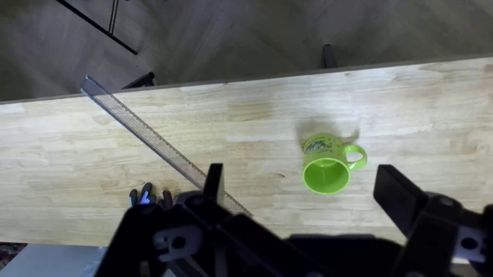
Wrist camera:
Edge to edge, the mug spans 11.5 centimeters.
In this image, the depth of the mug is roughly 60.7 centimeters.
